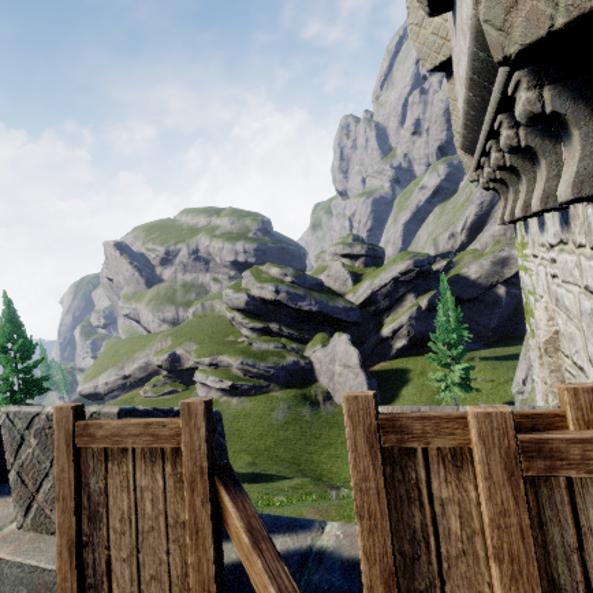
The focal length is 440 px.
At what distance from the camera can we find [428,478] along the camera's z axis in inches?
87.3

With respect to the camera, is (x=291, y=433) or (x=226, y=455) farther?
(x=291, y=433)

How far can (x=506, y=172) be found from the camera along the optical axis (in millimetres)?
5533

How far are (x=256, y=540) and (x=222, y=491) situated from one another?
311 mm

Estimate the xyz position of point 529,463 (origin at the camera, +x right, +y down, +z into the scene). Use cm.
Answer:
(92, 67, 192)

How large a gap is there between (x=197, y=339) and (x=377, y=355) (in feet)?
83.5

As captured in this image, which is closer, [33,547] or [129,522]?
[129,522]

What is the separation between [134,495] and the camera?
2.61m

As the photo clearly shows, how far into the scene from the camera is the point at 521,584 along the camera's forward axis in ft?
6.16

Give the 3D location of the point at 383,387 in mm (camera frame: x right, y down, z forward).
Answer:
(9886, 10669, 53762)

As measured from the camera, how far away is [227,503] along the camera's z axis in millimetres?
2377

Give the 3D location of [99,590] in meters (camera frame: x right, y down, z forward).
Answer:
(-1.21, 1.79, 2.60)

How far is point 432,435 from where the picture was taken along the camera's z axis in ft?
7.16

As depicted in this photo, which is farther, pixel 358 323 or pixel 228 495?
pixel 358 323

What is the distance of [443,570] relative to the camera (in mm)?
2164

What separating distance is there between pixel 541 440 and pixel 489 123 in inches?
123

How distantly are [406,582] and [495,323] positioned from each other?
65551 mm

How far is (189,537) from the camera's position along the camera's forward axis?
2430 mm

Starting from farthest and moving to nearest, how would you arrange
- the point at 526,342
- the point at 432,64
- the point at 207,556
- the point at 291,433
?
the point at 291,433
the point at 526,342
the point at 432,64
the point at 207,556

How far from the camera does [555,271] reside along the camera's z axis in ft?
14.7

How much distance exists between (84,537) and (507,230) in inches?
2712

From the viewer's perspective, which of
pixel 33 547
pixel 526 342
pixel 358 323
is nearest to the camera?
pixel 33 547

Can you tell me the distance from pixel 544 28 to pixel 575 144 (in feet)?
2.52
